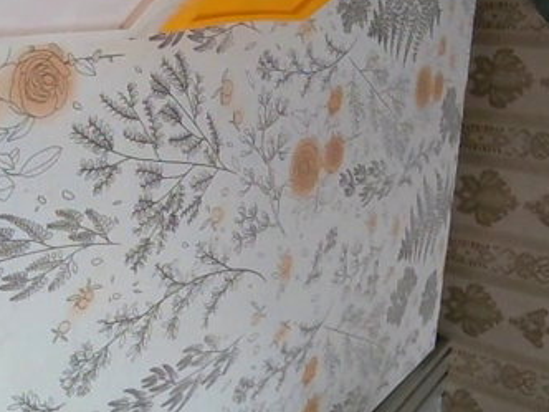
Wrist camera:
How far does point (465, 335) sit from point (465, 141)? Give it in centimeters. Leave out the unit.
=> 23.7
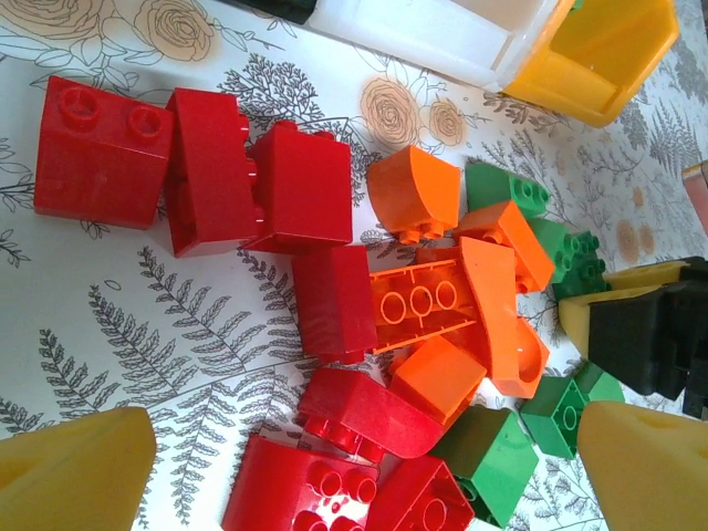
How far does point (544, 85) sit from point (44, 273)? Give it in centimeters. Leave out the unit.
=> 26.0
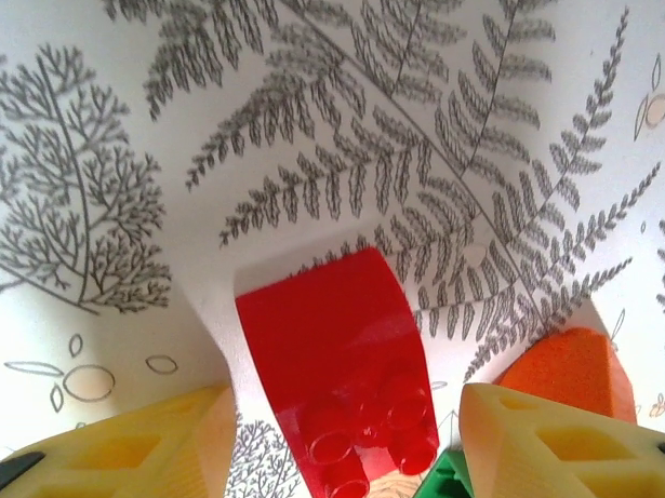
How far does point (184, 452) sit from point (620, 306)? Give it in centimeters. Leave out the unit.
=> 13.2
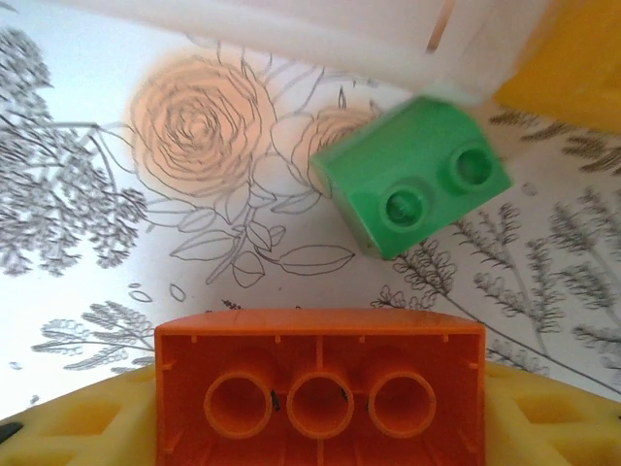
How far does point (100, 49) sit from point (422, 88)? Give it in centimeters. Leave out the unit.
=> 9.0
